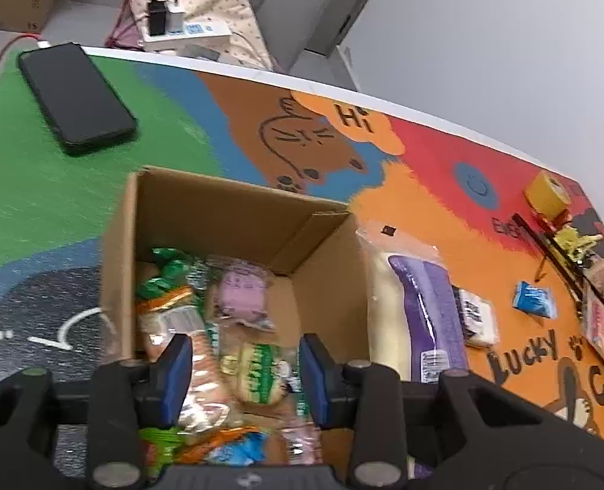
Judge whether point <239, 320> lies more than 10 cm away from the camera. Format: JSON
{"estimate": true}

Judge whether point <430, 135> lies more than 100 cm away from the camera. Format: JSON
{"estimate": false}

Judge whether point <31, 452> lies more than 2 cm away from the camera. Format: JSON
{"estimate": true}

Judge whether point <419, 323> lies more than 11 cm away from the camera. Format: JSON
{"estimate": true}

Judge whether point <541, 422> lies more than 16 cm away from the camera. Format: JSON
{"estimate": false}

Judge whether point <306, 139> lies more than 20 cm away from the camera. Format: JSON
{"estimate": true}

